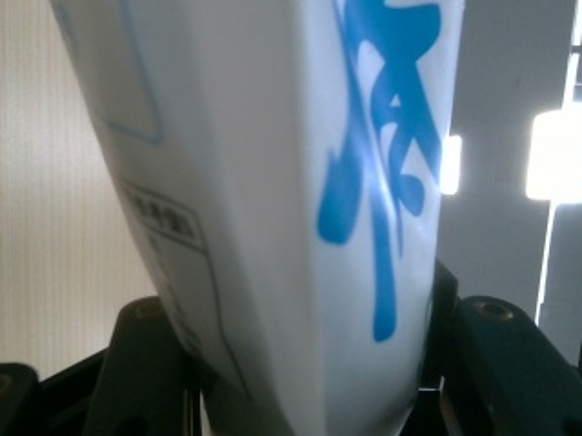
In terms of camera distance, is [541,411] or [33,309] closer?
[541,411]

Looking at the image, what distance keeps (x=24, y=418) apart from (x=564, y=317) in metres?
1.82

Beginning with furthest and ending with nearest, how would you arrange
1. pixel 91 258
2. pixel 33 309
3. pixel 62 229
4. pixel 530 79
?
pixel 530 79 > pixel 91 258 > pixel 62 229 > pixel 33 309

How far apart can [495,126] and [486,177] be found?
7.12 inches

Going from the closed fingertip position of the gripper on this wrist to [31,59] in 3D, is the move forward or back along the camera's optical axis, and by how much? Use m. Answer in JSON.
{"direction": "forward", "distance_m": 0.076}

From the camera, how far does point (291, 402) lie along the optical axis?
60 mm

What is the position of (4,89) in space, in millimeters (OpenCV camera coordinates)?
(-132, -59, 171)

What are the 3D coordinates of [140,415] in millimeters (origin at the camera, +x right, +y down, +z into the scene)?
(-21, 27, 53)

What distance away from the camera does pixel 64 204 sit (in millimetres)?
231

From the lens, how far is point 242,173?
48mm

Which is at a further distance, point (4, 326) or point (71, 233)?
point (71, 233)

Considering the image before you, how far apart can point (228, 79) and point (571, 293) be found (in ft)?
5.92

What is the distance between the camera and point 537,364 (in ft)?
0.21

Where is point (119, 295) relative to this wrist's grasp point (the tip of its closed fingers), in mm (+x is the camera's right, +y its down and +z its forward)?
(-150, 61, 221)

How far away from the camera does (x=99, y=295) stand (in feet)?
0.96

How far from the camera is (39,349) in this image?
0.22 metres

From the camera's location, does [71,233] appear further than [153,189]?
Yes

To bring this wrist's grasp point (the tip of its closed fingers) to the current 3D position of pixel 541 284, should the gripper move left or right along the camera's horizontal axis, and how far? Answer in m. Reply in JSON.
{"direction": "right", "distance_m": 0.908}

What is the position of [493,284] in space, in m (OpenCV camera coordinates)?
(0.748, 0.246, 1.522)

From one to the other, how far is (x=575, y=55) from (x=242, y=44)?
1.72 metres

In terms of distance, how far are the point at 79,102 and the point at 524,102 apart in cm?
156.2

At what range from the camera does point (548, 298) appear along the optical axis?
151.1 cm

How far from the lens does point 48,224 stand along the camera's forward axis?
21.5cm

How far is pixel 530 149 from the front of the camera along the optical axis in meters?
1.45

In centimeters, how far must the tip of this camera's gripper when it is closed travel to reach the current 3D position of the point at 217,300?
5.8

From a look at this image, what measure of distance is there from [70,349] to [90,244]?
0.237ft

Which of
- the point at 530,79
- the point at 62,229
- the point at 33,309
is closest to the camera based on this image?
the point at 33,309
